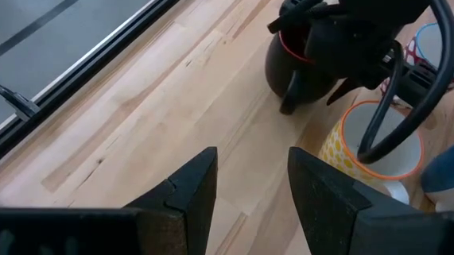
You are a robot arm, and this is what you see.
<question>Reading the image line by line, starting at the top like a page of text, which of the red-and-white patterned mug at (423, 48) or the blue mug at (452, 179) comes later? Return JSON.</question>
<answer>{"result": "the blue mug"}</answer>
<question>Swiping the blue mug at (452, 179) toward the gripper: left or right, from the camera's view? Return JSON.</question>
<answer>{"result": "left"}</answer>
